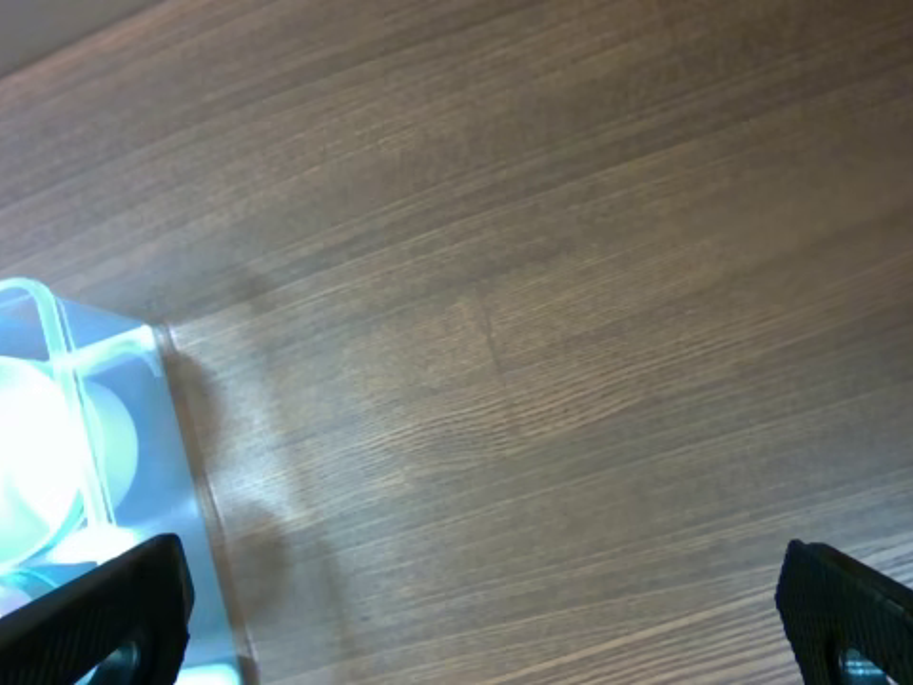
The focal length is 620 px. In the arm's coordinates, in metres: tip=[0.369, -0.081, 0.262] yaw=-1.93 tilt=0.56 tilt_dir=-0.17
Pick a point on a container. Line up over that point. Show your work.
Container: pixel (46, 478)
Where the gripper would land: (556, 452)
Gap right in the picture ≈ -0.325 m
Gap up in the picture ≈ -0.019 m
Picture right, in the arm's axes = (cos(yaw), sin(yaw)) = (cos(-1.93), sin(-1.93)) = (-0.352, -0.936)
Picture up, in the arm's axes = (-sin(yaw), cos(yaw)) = (0.936, -0.352)
Move = gap right × picture right + gap up × picture up = -0.325 × (-0.352, -0.936) + (-0.019) × (0.936, -0.352) = (0.097, 0.311) m
New position = tip + move = (0.369, -0.081) + (0.097, 0.311) = (0.466, 0.230) m
Distance to move = √(0.097² + 0.311²) = 0.326 m
Lined up to begin with (within 0.02 m)? 0.326 ≥ 0.02, so no
